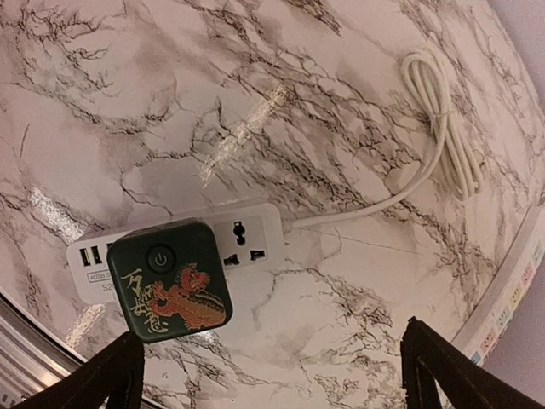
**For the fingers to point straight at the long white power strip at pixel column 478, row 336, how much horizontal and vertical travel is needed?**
29.4 cm to the right, 21.2 cm down

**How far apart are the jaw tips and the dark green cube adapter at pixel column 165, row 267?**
6.6 cm

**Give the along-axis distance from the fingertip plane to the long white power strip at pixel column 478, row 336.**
12.9 cm

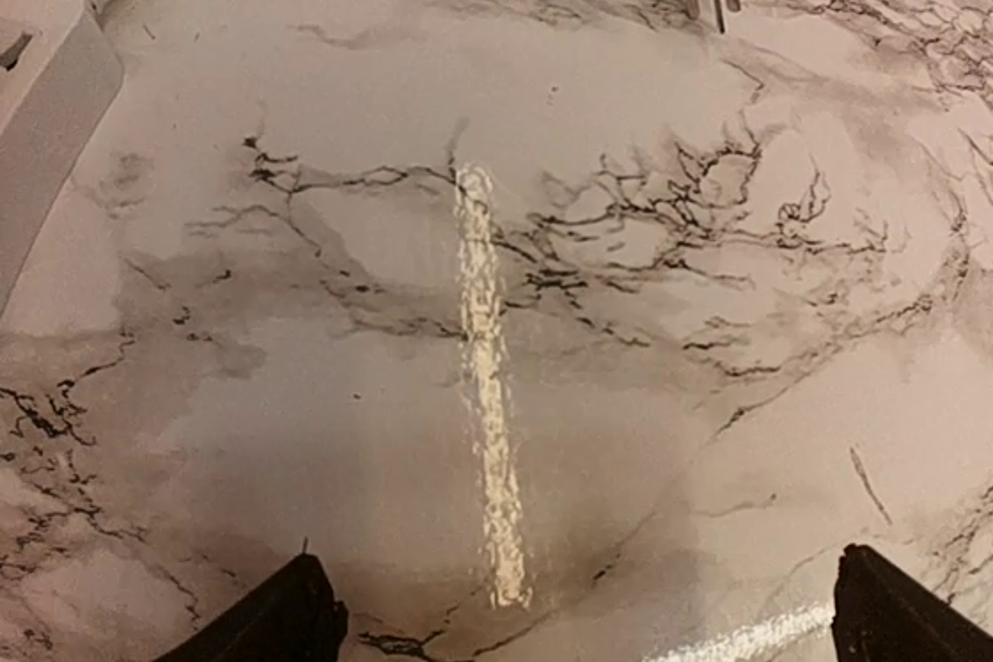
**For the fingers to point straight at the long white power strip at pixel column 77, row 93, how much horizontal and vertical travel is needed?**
12.6 cm to the left, 8.5 cm up

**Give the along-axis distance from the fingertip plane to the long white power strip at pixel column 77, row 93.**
5.5 cm

